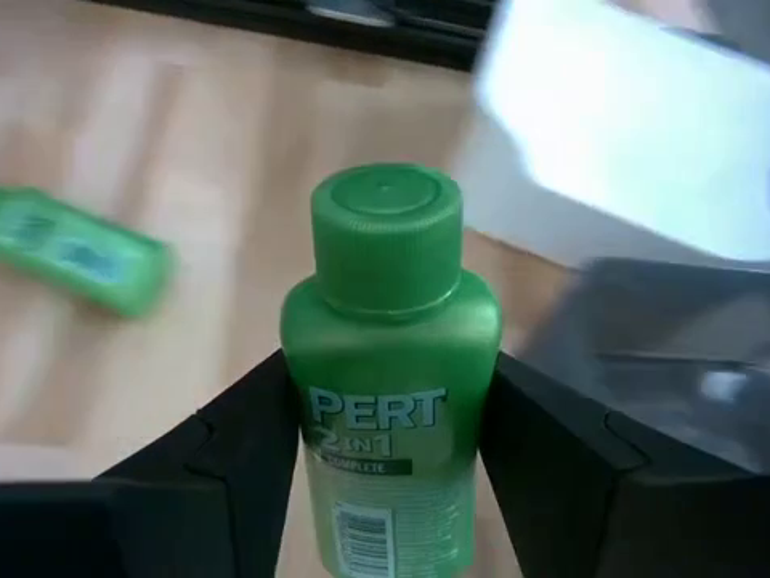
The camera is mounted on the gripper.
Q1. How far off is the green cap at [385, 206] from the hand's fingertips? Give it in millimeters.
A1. about 43 mm

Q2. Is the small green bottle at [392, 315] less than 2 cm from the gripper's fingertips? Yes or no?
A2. no

